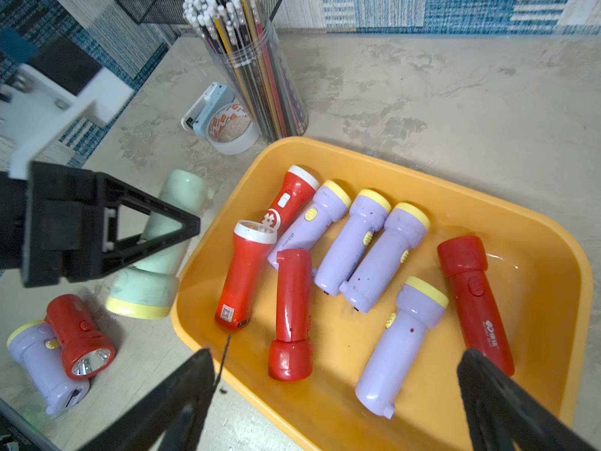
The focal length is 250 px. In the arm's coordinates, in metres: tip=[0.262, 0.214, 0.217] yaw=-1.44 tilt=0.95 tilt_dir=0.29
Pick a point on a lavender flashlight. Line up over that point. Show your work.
Lavender flashlight: at (423, 301)
Spot straight below the gripper: (375, 365)
Error right in the image ≈ 0.050 m
Error up in the image ≈ 0.052 m
Image right, in the arm's axes = (cos(yaw), sin(yaw)) = (cos(-1.44), sin(-1.44)) = (0.130, -0.991)
Image up, in the arm's axes = (-sin(yaw), cos(yaw)) = (0.991, 0.130)
Move = error right × image right + error up × image up = 0.050 × (0.130, -0.991) + 0.052 × (0.991, 0.130) = (0.058, -0.043) m
Target = tip + move = (0.262, 0.214) + (0.058, -0.043) = (0.320, 0.171) m
Distance to move = √(0.058² + (-0.043)²) = 0.072 m
Lined up to begin with (within 0.02 m)? 0.072 ≥ 0.02, so no
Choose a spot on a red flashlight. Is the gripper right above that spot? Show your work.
Red flashlight: at (463, 257)
Spot straight below the gripper: (375, 365)
Error right in the image ≈ 0.097 m
Error up in the image ≈ 0.094 m
Image right, in the arm's axes = (cos(yaw), sin(yaw)) = (cos(-1.44), sin(-1.44)) = (0.130, -0.991)
Image up, in the arm's axes = (-sin(yaw), cos(yaw)) = (0.991, 0.130)
Move = error right × image right + error up × image up = 0.097 × (0.130, -0.991) + 0.094 × (0.991, 0.130) = (0.106, -0.084) m
Target = tip + move = (0.262, 0.214) + (0.106, -0.084) = (0.368, 0.130) m
Distance to move = √(0.106² + (-0.084)²) = 0.135 m
Lined up (within 0.02 m)? 0.135 ≥ 0.02, so no
